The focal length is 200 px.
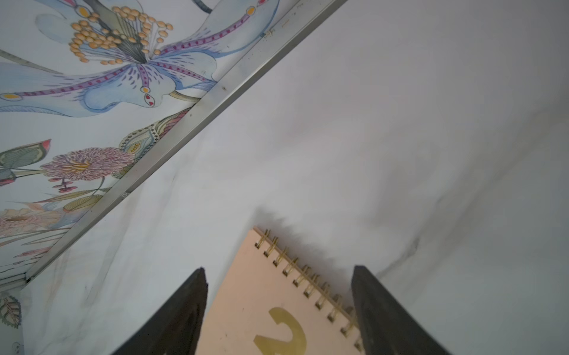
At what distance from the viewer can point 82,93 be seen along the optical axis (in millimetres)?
155

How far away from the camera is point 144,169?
260mm

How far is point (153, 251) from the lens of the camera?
0.763ft

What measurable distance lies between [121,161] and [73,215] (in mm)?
193

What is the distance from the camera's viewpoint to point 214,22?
0.15 m

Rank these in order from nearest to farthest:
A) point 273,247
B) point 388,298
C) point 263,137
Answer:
point 388,298, point 273,247, point 263,137

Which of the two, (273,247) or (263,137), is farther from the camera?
(263,137)

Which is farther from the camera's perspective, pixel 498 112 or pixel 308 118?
pixel 308 118

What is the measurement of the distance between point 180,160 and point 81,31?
113 millimetres

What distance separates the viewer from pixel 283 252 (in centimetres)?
14.6

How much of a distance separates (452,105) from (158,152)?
0.28m

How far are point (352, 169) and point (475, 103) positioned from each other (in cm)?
6.3

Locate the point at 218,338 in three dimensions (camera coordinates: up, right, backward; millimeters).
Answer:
(-124, -47, -157)

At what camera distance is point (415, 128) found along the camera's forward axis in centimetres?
10.7

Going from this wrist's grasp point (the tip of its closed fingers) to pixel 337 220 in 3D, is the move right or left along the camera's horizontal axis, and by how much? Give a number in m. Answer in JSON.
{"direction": "right", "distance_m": 0.037}

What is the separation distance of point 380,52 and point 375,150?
5.4 cm

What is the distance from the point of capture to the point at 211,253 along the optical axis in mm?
184

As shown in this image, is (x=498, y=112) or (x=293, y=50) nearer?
(x=498, y=112)

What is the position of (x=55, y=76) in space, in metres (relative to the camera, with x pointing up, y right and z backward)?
(0.061, -0.154, -0.137)

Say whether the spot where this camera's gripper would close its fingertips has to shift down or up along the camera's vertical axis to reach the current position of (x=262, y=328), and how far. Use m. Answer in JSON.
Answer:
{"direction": "down", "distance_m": 0.050}

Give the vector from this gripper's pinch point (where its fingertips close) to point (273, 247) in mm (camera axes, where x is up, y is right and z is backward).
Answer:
(3, -4, -39)

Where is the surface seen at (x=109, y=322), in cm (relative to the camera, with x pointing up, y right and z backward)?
(-20.3, -24.1, -28.4)

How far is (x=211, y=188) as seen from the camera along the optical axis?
0.19 m

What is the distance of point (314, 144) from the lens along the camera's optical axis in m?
0.14

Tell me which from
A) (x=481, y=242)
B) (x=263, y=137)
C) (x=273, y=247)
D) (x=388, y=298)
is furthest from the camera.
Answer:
(x=263, y=137)

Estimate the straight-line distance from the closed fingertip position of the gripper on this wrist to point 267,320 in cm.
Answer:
5.8
